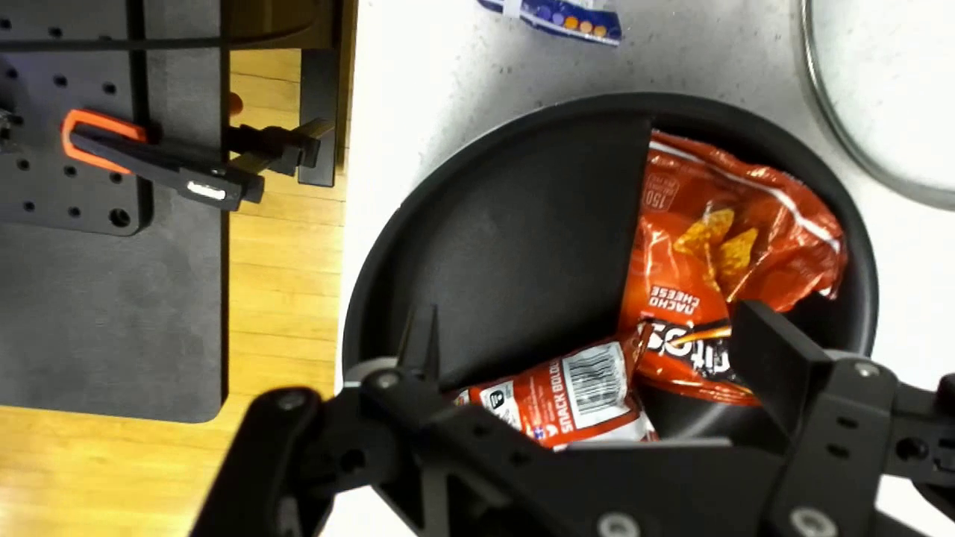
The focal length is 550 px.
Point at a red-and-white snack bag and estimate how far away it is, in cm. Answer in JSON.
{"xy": [568, 401], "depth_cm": 30.4}
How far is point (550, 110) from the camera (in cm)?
24.3
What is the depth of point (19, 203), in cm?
33.1
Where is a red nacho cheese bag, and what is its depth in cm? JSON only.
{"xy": [737, 241], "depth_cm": 28.2}
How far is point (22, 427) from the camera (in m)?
1.387
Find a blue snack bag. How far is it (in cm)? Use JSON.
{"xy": [562, 21], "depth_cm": 27.2}
